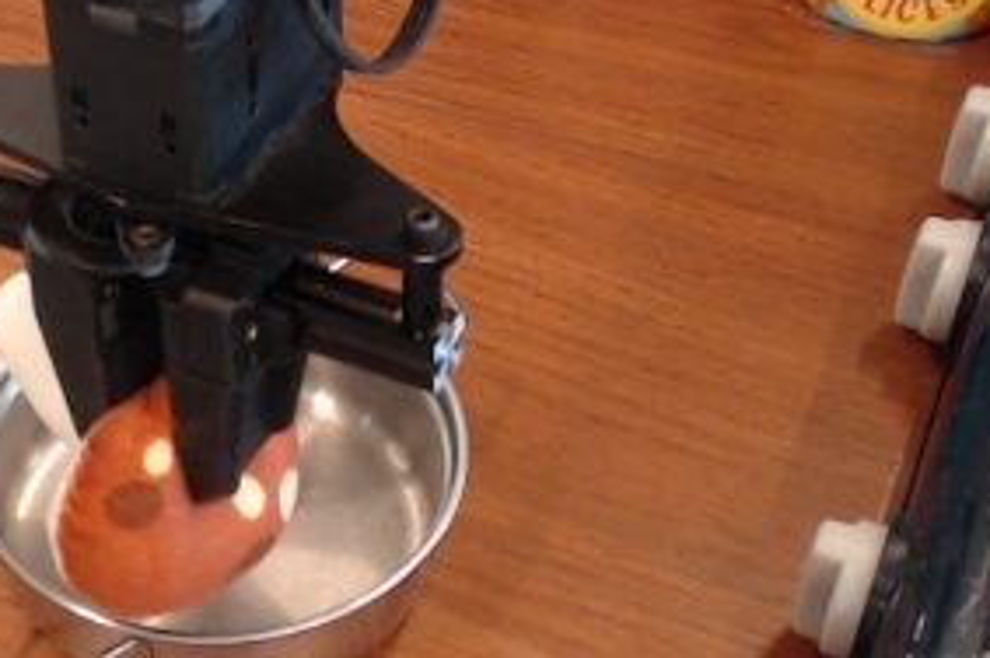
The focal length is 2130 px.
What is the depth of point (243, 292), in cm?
33.8
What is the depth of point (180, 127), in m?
0.321
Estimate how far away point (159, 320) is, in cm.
37.7
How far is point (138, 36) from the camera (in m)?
0.314
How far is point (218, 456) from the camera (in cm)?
36.1
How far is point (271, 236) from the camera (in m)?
0.328
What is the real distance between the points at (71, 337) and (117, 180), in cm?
3.6
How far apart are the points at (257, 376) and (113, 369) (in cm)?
3.1
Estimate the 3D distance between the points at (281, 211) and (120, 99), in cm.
3.0
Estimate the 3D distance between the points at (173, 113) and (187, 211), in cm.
1.8
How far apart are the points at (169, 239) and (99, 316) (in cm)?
1.8
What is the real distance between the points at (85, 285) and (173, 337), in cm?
1.7
